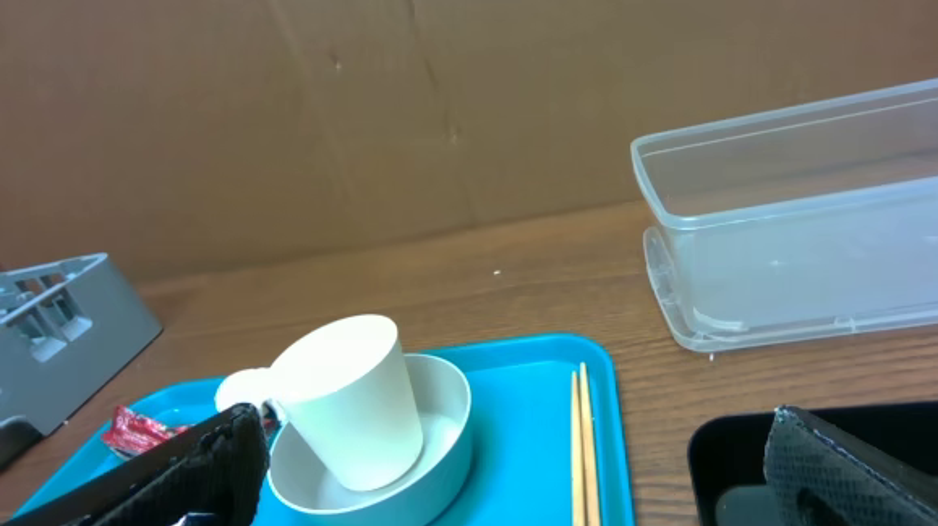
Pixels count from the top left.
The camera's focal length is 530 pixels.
If someone wants to set a spoon beside the round white cup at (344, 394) on the side opposite the gripper, which side, left or right, in the camera's view should they use?
left
If the arm jogs its gripper a bit to the right in the camera image, does that move it toward or away from the round white cup?
away from
